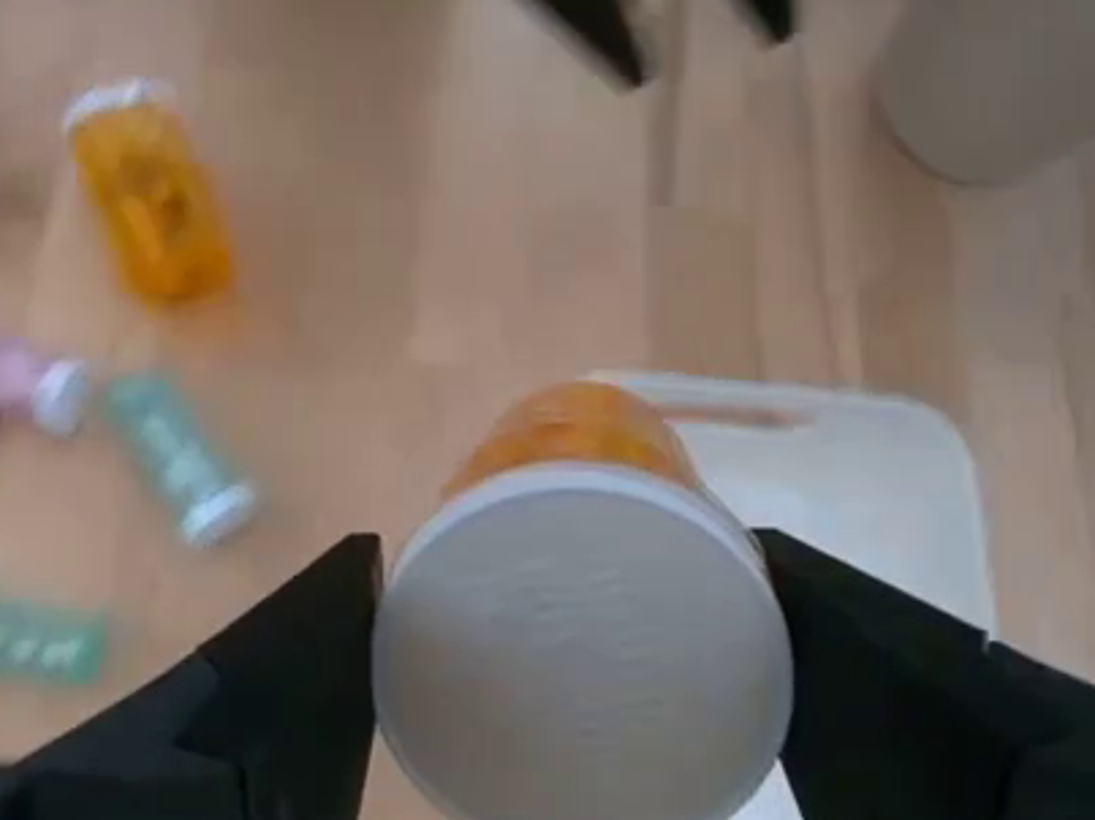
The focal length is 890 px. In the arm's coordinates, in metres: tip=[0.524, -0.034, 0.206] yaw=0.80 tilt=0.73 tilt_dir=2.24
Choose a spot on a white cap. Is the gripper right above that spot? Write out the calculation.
White cap: pixel (585, 658)
Spot straight below the gripper: (571, 583)
Error right in the picture ~ -0.002 m
Error up in the picture ~ -0.011 m
Picture right, in the arm's axes = (cos(yaw), sin(yaw)) = (cos(0.80), sin(0.80)) = (0.697, 0.717)
Picture up, in the arm's axes = (-sin(yaw), cos(yaw)) = (-0.717, 0.697)
Move = error right * picture right + error up * picture up = -0.002 * (0.697, 0.717) + (-0.011) * (-0.717, 0.697) = (0.006, -0.009) m
New position = tip + move = (0.524, -0.034) + (0.006, -0.009) = (0.530, -0.043) m
Length of the move = sqrt(0.006**2 + (-0.009)**2) = 0.011 m
Lined up (within 0.02 m)? 0.011 < 0.02, so yes
